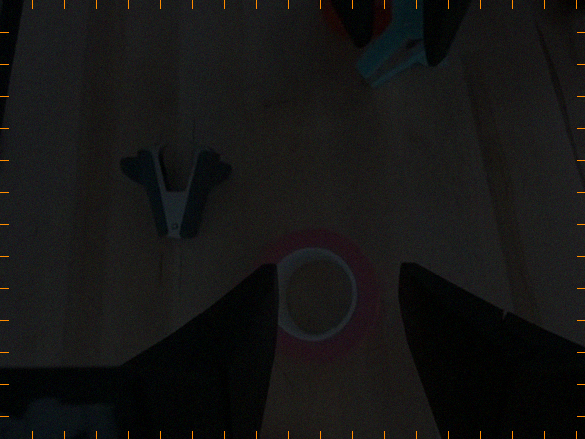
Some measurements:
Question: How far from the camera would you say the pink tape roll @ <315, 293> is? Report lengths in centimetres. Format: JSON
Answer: {"result_cm": 20.8}

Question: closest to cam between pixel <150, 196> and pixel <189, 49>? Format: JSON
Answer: {"result": "pixel <150, 196>"}

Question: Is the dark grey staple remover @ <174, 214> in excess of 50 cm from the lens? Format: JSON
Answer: {"result": false}

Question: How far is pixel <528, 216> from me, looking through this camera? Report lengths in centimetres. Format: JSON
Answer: {"result_cm": 19.2}

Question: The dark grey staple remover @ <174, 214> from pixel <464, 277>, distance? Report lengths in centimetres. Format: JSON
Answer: {"result_cm": 15.7}

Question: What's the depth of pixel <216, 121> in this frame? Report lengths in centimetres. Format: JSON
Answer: {"result_cm": 25.3}

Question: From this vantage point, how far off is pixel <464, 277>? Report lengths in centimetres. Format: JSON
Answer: {"result_cm": 19.2}

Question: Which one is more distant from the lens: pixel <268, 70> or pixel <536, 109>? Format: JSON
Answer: {"result": "pixel <268, 70>"}

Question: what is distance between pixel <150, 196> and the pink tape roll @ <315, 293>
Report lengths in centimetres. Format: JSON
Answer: {"result_cm": 10.7}

